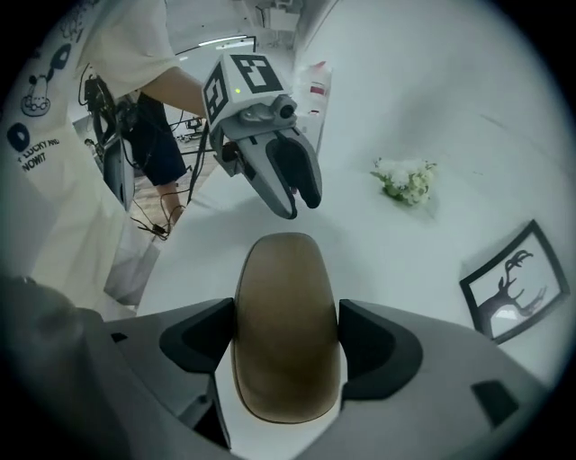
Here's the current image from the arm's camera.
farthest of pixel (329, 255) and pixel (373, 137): pixel (373, 137)
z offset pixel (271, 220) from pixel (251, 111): 10 cm
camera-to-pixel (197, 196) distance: 24 cm
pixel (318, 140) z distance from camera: 118 cm
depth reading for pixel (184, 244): 17 cm
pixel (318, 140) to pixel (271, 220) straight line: 136 cm
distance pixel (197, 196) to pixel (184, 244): 12 cm
